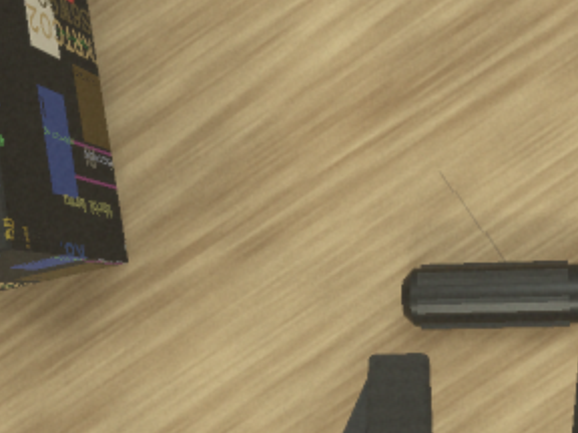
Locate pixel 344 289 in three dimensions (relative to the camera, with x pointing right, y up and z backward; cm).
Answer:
(1.7, -2.2, -30.9)

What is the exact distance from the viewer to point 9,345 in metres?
0.336

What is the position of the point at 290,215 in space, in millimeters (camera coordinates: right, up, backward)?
(0, 0, -316)

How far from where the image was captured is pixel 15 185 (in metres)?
0.270

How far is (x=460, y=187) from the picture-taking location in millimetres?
302

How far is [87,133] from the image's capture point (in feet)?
1.044

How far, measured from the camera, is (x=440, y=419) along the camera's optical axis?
298mm

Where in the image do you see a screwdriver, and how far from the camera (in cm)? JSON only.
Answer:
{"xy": [566, 293], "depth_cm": 27.4}

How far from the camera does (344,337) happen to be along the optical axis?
1.009 ft

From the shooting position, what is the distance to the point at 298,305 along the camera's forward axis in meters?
0.312

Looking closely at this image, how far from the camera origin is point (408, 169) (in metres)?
0.307
